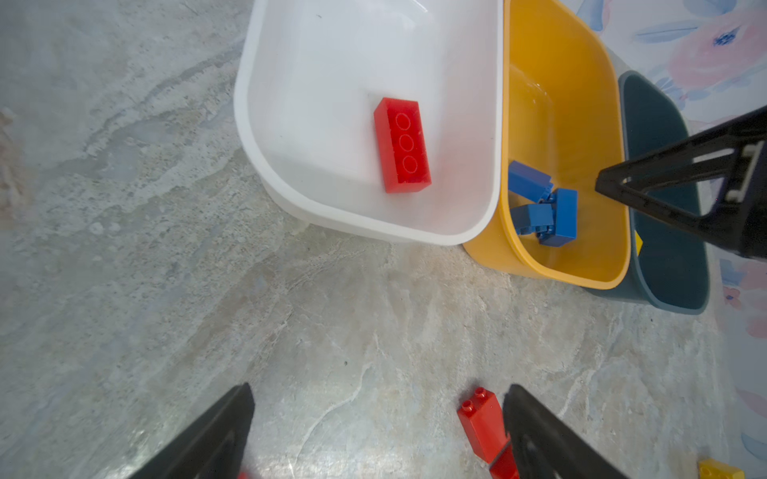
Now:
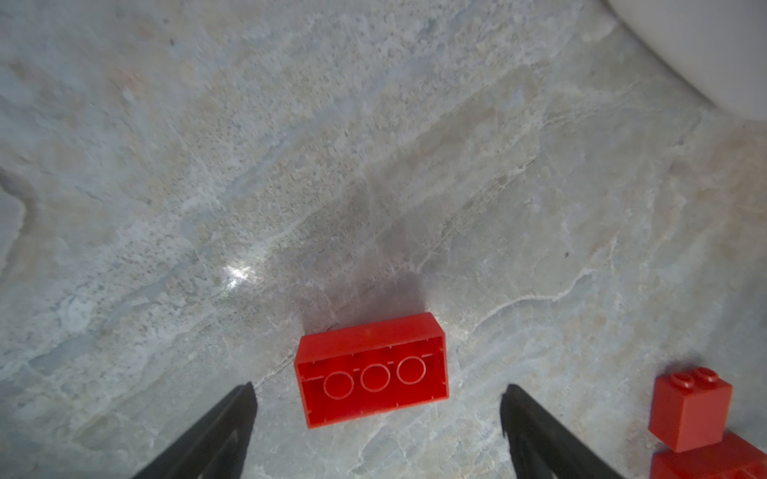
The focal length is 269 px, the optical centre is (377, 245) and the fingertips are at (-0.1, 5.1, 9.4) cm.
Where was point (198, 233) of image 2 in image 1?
out of view
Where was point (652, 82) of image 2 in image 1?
[350, 238]
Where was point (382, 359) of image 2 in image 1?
out of view
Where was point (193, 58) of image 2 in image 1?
out of view
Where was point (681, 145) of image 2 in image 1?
[387, 263]
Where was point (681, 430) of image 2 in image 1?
[482, 446]
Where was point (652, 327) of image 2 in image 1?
[433, 377]
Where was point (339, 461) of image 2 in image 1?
out of view
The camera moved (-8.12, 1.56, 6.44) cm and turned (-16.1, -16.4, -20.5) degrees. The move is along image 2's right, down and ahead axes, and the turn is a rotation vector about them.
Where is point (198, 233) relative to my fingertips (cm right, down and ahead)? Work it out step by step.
In image 1: out of view, so can't triangulate
Depth ≈ 11.6 cm
Right of the camera = (x - centre x) · depth / focal length = (198 - 377) · 11.6 / 269 = -7.7 cm
Down from the camera = (y - centre y) · depth / focal length = (233 - 245) · 11.6 / 269 = -0.5 cm
From the fingertips = (right, down, depth) - fingertips = (-7.7, -0.5, 11.6) - (-0.1, 5.1, 9.4) = (-7.6, -5.6, 2.2) cm
If I closed now, would that point be between the fingertips? no
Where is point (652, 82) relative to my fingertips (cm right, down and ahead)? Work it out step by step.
In image 1: (350, 238)
Lens distortion: small
With the camera's turn undone = (350, 238) rotated by (16.1, 16.4, 20.5) degrees = (446, 165)
Parallax in x = 446 - 652 = -206 px
Pixels from centre = 446 - 377 = 69 px
Depth = (focal length · move right - pixels from centre · move ahead) / parallax = (269 · (-8.12) - 69 · 6.44) / (-206) = (-2184.28 - 444.36) / (-206) = -2628.64 / (-206) = 12.8 cm
Right of the camera ≈ 13.1 cm
Down from the camera ≈ -7.4 cm
From the fingertips = (right, down, depth) - fingertips = (13.1, -7.4, 12.8) - (-0.1, 5.1, 9.4) = (13.2, -12.5, 3.4) cm
If I closed now, would that point be between the fingertips? no
